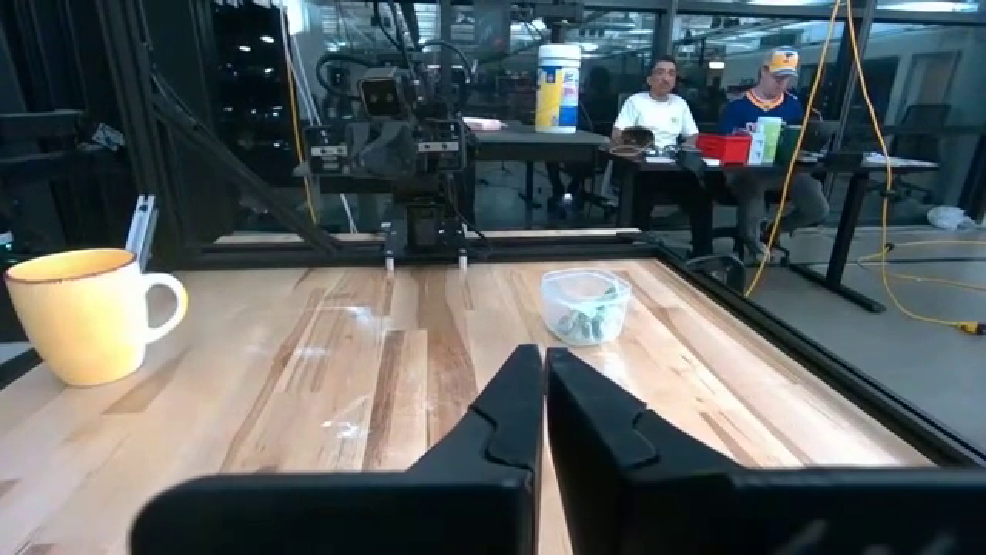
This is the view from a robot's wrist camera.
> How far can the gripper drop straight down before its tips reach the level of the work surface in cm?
19.5
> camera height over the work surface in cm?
25.1
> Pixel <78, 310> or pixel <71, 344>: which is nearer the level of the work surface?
pixel <71, 344>
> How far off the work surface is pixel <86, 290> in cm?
9.0
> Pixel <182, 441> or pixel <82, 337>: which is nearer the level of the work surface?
pixel <182, 441>
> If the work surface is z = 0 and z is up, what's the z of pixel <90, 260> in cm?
9.6
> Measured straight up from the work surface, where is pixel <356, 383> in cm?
0.0
